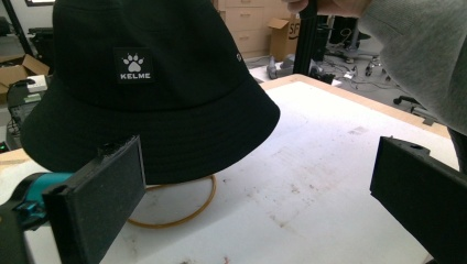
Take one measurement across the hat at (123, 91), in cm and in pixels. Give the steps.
Real span ≈ 23.6 cm
Edges: (46, 91), (263, 91)
Span in pixels = 263 − 46 = 217 px
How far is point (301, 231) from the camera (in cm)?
32.8
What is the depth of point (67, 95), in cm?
22.9
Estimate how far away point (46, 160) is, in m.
0.210
